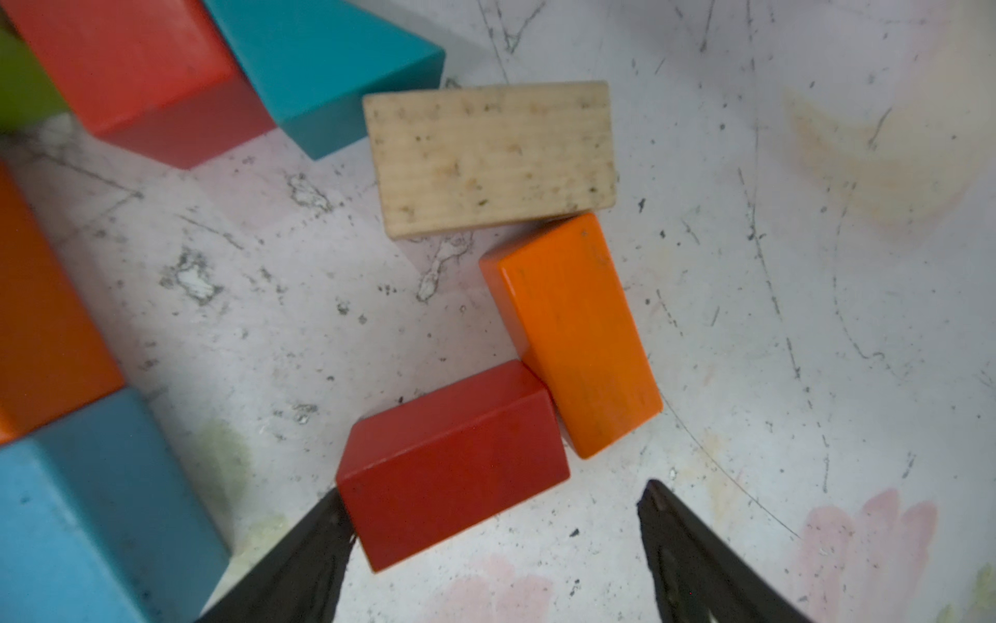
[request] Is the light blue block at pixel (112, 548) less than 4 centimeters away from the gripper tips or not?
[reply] no
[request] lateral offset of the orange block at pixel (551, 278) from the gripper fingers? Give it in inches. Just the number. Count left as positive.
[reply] -0.6
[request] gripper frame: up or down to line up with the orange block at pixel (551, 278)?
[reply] up
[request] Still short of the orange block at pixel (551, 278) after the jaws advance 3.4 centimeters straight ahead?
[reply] no
